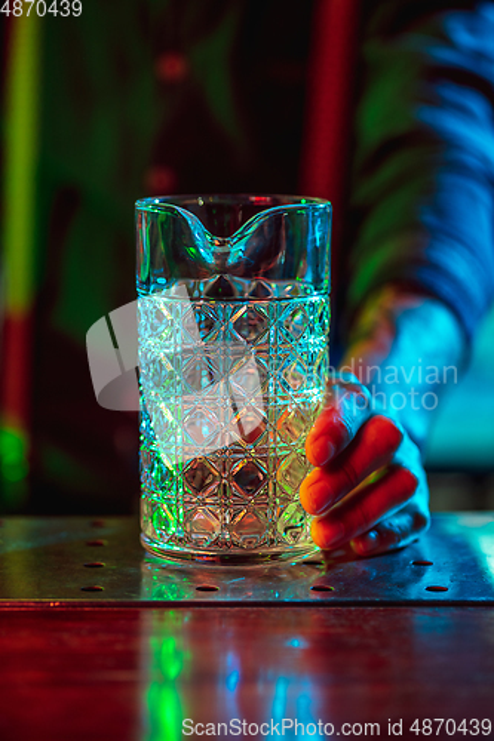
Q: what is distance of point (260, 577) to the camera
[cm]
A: 54.0
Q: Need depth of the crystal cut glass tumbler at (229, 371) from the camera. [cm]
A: 53.8
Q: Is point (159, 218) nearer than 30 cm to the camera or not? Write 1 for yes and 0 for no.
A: 0
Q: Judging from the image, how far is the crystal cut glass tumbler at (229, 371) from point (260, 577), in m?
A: 0.087
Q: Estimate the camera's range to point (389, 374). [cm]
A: 70.3
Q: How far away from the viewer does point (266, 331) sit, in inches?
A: 21.1
